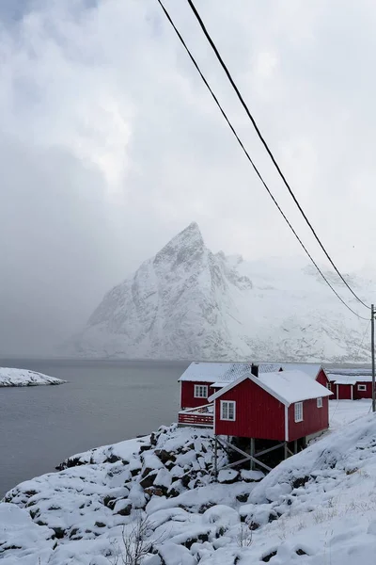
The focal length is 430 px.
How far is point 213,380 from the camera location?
143 ft

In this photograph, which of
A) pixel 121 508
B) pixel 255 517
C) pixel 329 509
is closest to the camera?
pixel 329 509

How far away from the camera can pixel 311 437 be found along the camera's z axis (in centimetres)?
3291

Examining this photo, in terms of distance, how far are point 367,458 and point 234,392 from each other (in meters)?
14.1

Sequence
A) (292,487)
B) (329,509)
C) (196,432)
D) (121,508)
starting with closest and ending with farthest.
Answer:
(329,509) < (292,487) < (121,508) < (196,432)

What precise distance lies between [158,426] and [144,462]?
29.3 metres

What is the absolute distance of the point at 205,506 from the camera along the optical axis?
2475cm

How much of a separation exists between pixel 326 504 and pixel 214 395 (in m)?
18.3

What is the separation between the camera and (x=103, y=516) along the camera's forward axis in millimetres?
24766

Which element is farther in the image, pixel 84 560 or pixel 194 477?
pixel 194 477

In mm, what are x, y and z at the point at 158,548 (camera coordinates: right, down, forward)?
(-832, 7466, 12211)

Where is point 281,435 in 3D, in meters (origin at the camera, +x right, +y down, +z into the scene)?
(6.17, 10.08, 28.66)

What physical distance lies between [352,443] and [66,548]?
12.7 m

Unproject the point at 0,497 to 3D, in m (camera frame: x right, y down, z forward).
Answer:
(-12.93, 14.80, 29.94)

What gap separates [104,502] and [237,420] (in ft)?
33.1

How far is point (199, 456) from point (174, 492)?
4421 mm

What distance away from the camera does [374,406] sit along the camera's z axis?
3519cm

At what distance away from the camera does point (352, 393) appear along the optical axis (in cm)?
5706

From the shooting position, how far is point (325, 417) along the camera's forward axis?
35.7 meters

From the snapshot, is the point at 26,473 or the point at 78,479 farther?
the point at 26,473

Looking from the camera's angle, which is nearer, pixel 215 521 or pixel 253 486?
pixel 215 521

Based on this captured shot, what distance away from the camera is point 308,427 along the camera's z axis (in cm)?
3186

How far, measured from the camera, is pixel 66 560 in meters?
15.1
